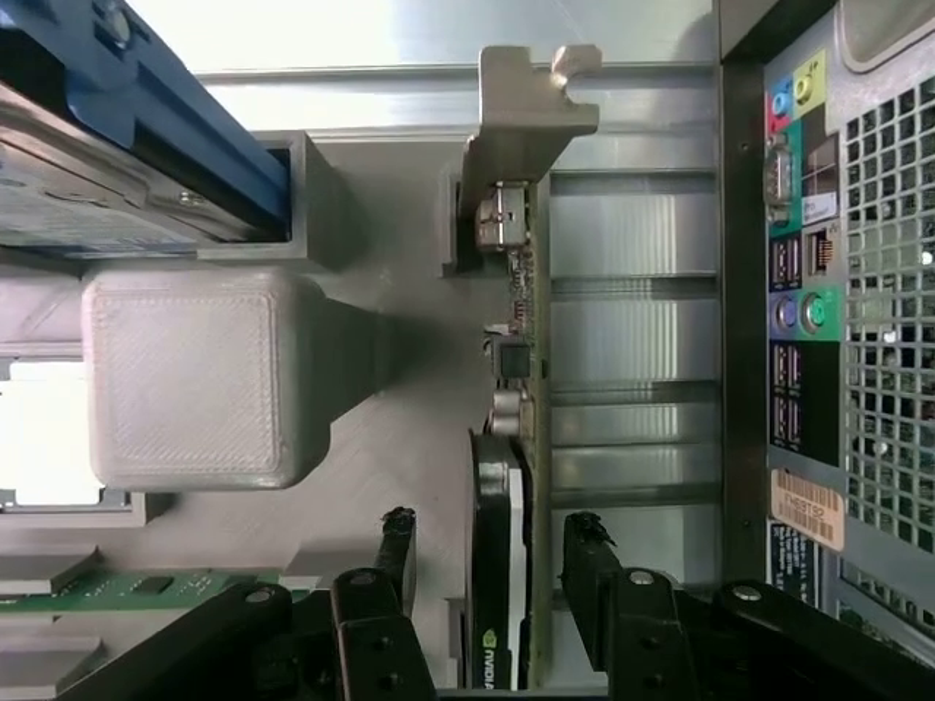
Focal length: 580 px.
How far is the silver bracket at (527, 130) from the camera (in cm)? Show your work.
Real span ≈ 1.8 cm
Opposite edges: (479, 128), (585, 134)
Span in pixels = √((585 - 479)² + (134 - 128)²) = 106 px
Depth = focal length × real span / span in pixels = 580 × 1.8 / 106 = 9.8 cm
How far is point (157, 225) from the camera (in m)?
0.147
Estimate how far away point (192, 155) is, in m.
0.114
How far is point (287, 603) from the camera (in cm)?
9.7
